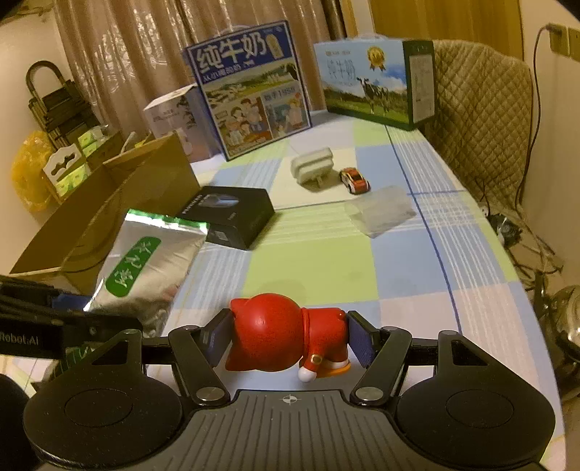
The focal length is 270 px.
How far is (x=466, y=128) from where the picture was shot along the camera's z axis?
59.5 centimetres

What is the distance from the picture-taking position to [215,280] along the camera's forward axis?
32.6cm

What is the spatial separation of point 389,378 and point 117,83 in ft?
7.008

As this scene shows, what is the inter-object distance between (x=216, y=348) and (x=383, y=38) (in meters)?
0.612

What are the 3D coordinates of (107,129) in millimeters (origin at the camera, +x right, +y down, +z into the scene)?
(-1097, -727, 1229)

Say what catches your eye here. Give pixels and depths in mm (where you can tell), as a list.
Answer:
- toy car (354, 180): 382 mm
- clear plastic case (381, 214)
- white plug adapter (313, 169): 387 mm
- black product box (232, 216): 342 mm

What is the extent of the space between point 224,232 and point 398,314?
233 mm

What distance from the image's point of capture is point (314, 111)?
0.705 meters

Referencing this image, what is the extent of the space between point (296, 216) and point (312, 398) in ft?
1.100

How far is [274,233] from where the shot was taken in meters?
0.367

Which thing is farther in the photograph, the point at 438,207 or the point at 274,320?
the point at 438,207

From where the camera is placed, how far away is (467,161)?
0.661 meters

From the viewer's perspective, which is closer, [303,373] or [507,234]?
[303,373]

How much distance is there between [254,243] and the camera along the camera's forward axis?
0.361 meters

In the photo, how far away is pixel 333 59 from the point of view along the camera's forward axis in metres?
0.531

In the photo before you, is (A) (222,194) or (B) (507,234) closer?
(A) (222,194)

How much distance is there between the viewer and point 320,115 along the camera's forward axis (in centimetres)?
66.9

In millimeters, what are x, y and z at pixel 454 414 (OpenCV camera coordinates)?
(36, 36, 44)
